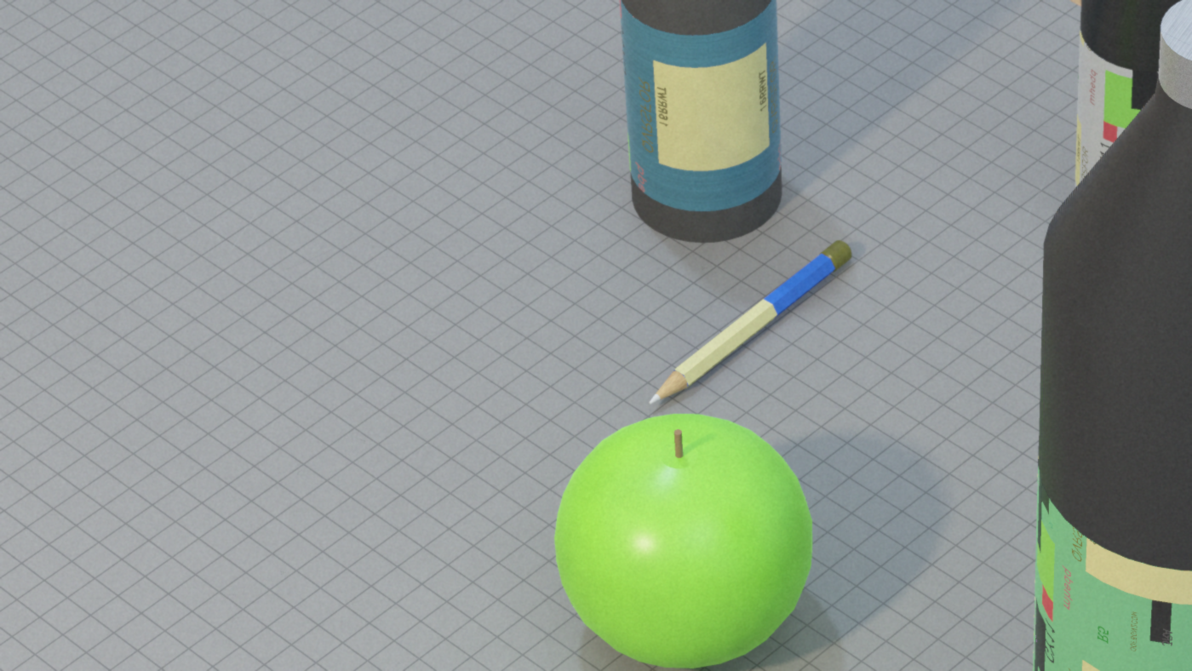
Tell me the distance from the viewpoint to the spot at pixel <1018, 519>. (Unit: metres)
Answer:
~1.43 m.
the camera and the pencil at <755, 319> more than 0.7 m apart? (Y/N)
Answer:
Y.
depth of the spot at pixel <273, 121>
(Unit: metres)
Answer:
~1.60 m.
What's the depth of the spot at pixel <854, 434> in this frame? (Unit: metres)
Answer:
~1.46 m.
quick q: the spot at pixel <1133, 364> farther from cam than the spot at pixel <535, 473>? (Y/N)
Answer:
N.
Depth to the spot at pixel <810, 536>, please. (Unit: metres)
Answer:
~1.37 m.
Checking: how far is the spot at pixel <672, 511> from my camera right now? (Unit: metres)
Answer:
~1.34 m.
